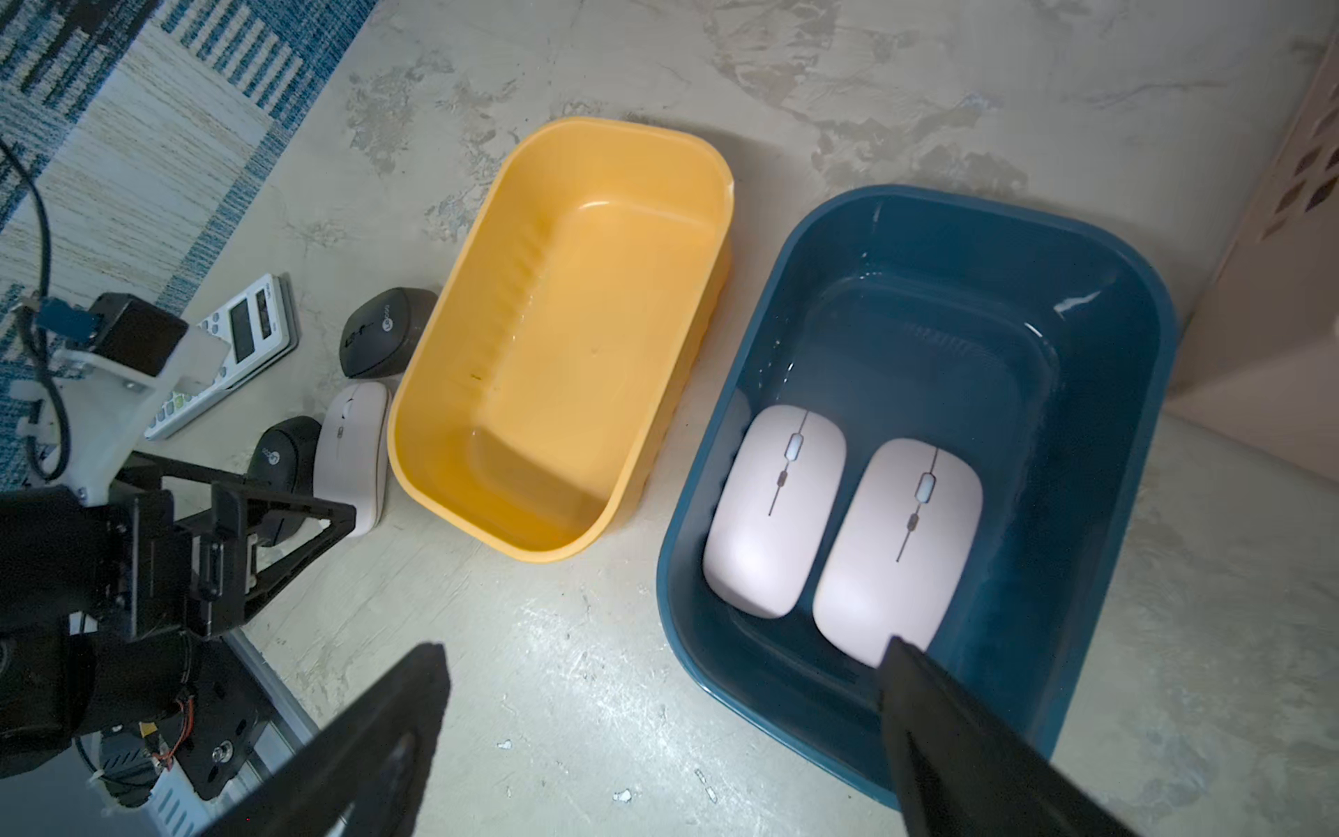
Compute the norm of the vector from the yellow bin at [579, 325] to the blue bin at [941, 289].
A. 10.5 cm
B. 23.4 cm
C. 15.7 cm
B
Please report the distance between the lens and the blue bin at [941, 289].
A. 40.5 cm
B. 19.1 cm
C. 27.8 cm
C
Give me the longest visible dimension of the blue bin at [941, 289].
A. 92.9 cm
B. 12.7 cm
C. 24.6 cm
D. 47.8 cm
C
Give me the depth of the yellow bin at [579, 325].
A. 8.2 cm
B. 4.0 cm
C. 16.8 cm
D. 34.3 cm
D
